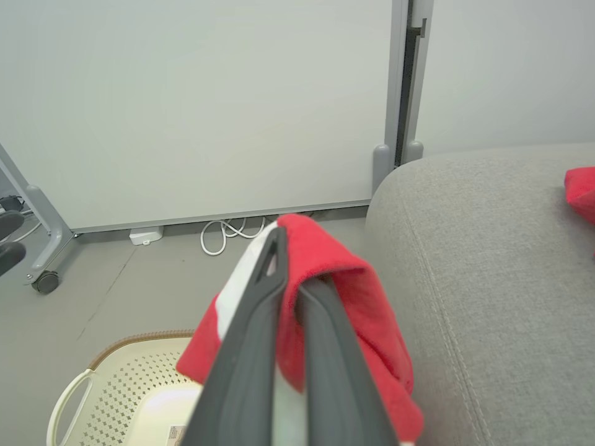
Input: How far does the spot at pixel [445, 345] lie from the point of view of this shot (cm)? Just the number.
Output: 25.5
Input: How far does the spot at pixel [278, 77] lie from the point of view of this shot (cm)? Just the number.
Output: 63.3
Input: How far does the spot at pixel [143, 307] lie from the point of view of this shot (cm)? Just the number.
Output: 73.7
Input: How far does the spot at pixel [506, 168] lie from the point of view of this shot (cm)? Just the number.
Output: 39.2
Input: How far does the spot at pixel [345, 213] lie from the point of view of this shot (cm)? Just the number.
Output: 93.1
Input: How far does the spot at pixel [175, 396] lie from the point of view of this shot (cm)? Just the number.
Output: 54.9
